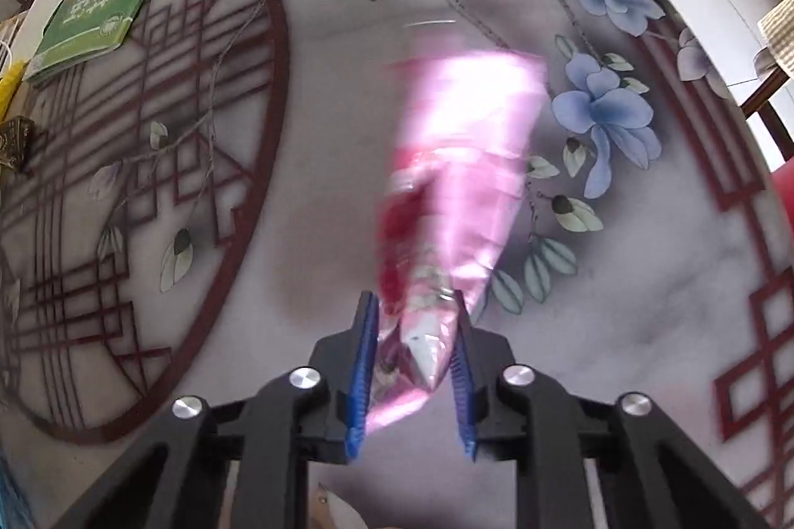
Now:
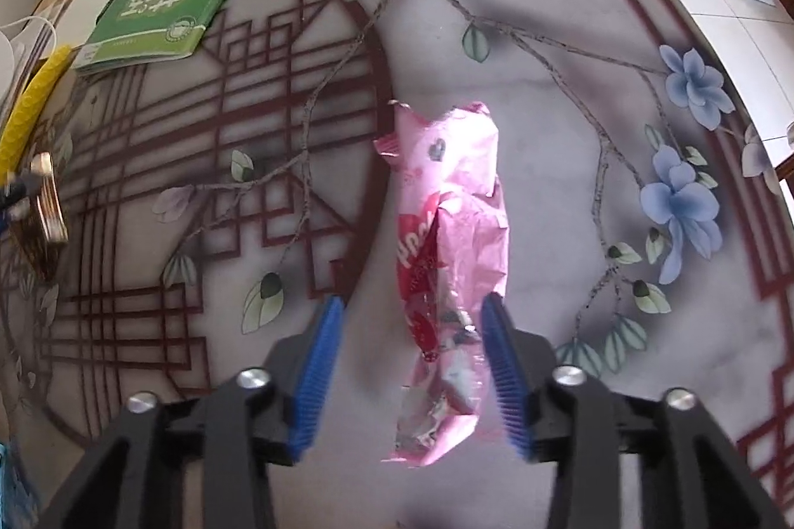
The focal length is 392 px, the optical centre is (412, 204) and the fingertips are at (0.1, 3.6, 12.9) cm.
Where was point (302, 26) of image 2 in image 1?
[213, 0]
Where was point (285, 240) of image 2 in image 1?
[193, 195]
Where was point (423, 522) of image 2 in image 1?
[347, 484]
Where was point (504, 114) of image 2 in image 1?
[396, 44]
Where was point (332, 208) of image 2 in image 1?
[232, 158]
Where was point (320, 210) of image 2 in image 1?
[222, 162]
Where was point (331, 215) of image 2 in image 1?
[231, 165]
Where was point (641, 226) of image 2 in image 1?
[557, 137]
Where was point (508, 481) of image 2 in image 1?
[437, 442]
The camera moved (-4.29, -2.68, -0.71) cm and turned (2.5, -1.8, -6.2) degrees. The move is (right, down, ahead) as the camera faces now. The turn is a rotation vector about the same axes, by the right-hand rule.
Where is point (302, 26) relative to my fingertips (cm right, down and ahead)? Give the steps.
Same point in image 1: (213, 0)
Lens distortion: too large to triangulate
Depth by eye ≈ 24.4 cm
Right of the camera ≈ -7.6 cm
Down from the camera ≈ -12.3 cm
Offset = (right, down, depth) − fingertips = (-7.6, -12.3, 24.4) − (0.1, 3.6, 12.9) = (-7.7, -15.9, 11.5) cm
Would closing now pinch that exact spot? no
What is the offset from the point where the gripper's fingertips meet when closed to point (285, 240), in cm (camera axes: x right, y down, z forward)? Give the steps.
Same point in image 1: (193, 195)
Lens distortion: too large to triangulate
Depth by eye ≈ 19.3 cm
Right of the camera ≈ -6.5 cm
Down from the camera ≈ 1.8 cm
Offset = (right, down, depth) − fingertips = (-6.5, 1.8, 19.3) − (0.1, 3.6, 12.9) = (-6.6, -1.8, 6.4) cm
Would closing now pinch that exact spot? no
